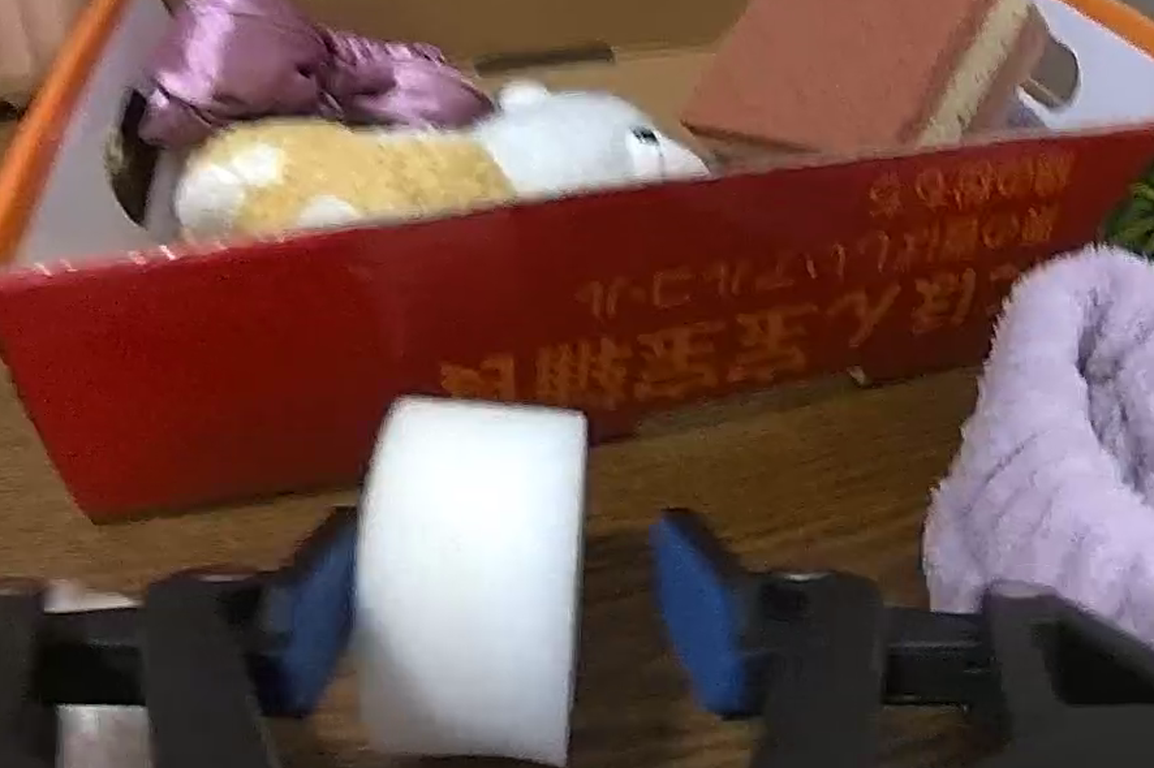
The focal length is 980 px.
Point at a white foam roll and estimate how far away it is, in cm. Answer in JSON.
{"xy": [469, 516], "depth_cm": 13.0}
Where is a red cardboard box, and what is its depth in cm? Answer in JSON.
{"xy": [172, 375], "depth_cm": 18.1}
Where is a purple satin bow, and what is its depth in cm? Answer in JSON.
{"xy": [245, 52], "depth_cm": 27.3}
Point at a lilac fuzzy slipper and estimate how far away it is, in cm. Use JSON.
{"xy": [1106, 480], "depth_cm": 13.3}
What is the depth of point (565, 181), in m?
0.226
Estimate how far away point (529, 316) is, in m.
0.190
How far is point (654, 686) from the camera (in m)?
0.168
